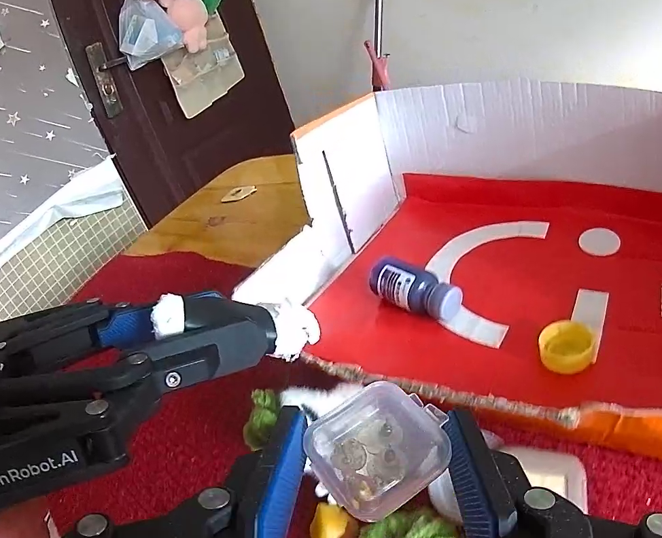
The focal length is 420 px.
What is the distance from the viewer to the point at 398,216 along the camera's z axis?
0.370 metres

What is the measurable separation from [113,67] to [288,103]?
827 millimetres

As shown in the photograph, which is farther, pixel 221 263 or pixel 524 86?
pixel 221 263

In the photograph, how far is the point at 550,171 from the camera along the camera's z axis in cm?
29.3

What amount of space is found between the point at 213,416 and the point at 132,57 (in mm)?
1293

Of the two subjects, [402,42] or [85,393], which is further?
[402,42]

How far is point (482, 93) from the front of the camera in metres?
0.294

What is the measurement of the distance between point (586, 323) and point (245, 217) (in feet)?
1.302

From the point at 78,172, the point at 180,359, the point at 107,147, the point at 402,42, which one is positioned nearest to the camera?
the point at 180,359

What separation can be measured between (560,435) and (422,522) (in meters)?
0.078

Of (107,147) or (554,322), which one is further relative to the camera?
(107,147)

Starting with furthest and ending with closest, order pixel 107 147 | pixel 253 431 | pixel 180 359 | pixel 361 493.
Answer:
pixel 107 147, pixel 253 431, pixel 180 359, pixel 361 493

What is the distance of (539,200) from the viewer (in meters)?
0.305

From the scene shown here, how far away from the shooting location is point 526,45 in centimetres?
105.3

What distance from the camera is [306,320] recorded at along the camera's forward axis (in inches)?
6.61

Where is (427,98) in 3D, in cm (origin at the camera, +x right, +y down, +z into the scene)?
(7.6, -14.4, 32.2)

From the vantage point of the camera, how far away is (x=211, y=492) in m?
0.076

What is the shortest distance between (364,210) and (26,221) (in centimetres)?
103.5

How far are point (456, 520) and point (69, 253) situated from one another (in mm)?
1237

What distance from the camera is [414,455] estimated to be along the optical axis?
9.7 centimetres

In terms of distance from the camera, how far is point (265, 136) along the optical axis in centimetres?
171.2

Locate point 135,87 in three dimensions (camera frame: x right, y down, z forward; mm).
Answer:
(-656, -611, 1193)

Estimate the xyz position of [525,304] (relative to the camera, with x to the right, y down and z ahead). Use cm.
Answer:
(11.9, 2.0, 23.8)
